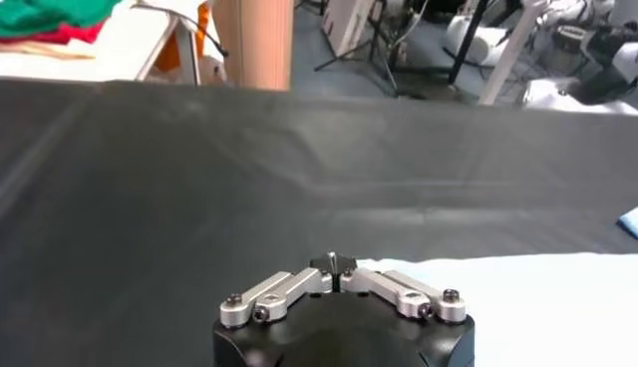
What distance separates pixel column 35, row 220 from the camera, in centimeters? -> Estimated at 24 centimeters.
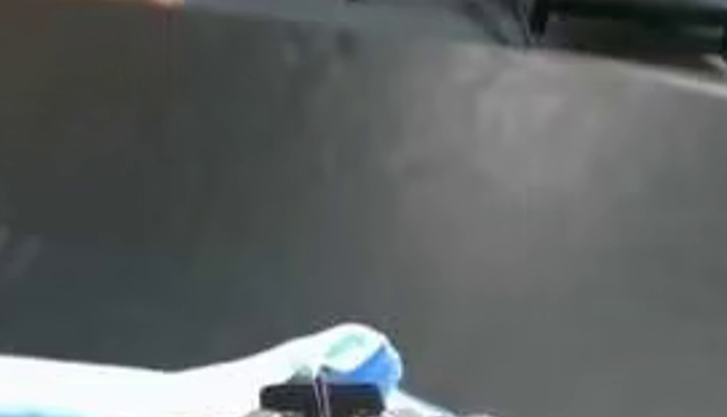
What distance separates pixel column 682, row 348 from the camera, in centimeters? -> Estimated at 36 centimeters.
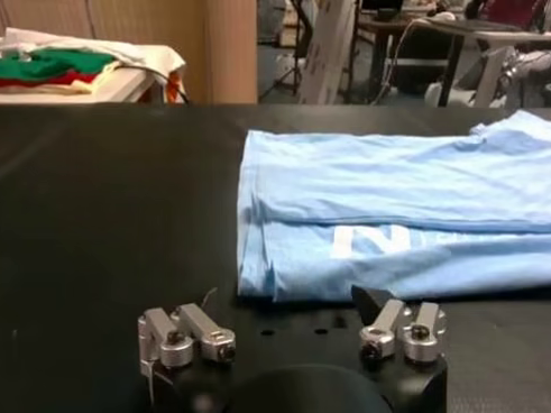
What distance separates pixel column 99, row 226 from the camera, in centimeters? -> Estimated at 31 centimeters.
